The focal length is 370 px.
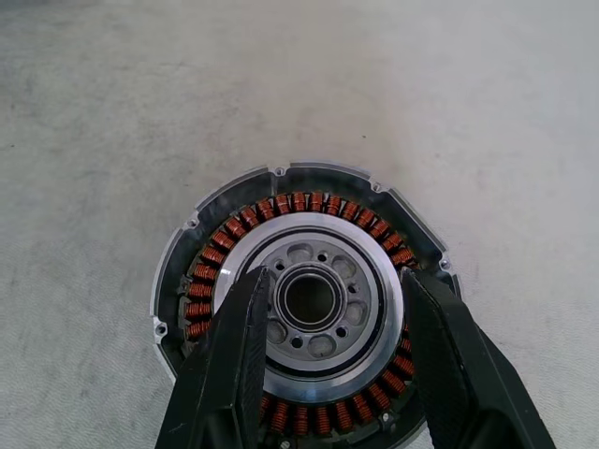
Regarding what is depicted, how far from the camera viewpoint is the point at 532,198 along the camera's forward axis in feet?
0.511

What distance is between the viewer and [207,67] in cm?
17.2

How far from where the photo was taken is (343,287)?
10.8cm

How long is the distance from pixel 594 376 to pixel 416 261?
81 millimetres

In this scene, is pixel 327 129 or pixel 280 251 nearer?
pixel 280 251

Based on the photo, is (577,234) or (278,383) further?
(577,234)

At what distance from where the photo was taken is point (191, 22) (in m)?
0.184

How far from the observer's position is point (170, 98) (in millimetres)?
163

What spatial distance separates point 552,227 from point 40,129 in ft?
0.716

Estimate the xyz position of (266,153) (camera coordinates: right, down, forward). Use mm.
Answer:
(-12, -29, 155)

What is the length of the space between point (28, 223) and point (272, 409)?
0.112 meters

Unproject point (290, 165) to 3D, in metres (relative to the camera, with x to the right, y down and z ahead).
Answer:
(-0.002, -0.019, 0.121)

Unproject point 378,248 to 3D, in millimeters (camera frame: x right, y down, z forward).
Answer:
(25, 8, 111)

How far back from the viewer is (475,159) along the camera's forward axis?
0.536 ft

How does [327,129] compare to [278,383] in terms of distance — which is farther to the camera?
[327,129]

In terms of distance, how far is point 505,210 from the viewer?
6.03 inches

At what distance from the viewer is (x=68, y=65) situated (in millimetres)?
168

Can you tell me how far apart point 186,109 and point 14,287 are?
9.4 centimetres

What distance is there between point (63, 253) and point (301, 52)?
138 mm

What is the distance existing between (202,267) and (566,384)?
132 mm

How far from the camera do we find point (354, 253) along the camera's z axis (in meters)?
0.111
